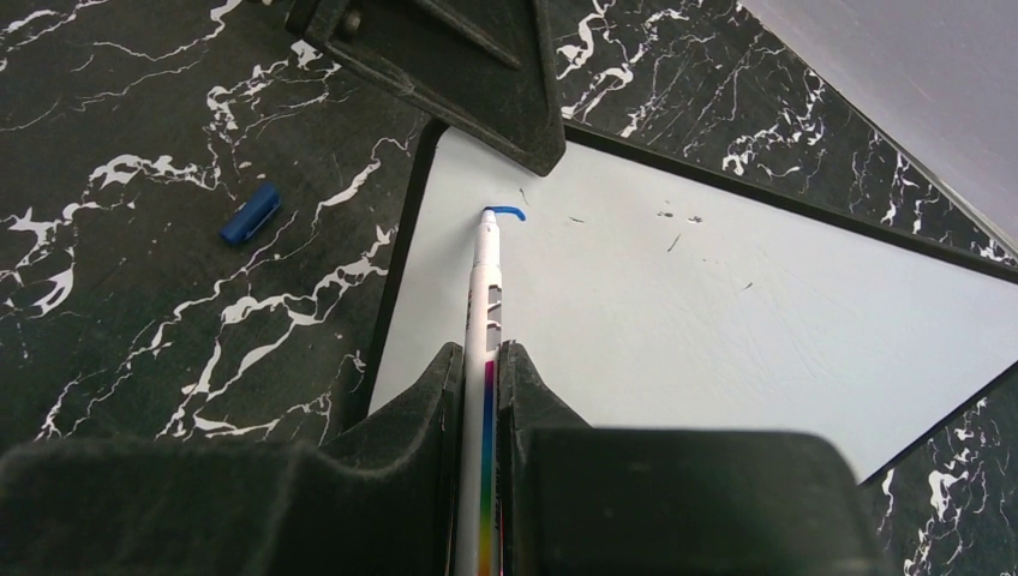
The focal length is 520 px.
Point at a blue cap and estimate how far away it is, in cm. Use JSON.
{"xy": [249, 213], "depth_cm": 30.3}
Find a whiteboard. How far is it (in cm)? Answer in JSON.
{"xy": [744, 324], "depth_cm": 22.9}
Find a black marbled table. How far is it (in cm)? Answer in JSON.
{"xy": [144, 300], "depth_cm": 28.4}
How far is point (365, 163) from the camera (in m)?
0.34
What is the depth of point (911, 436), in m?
0.28
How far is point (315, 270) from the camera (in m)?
0.32
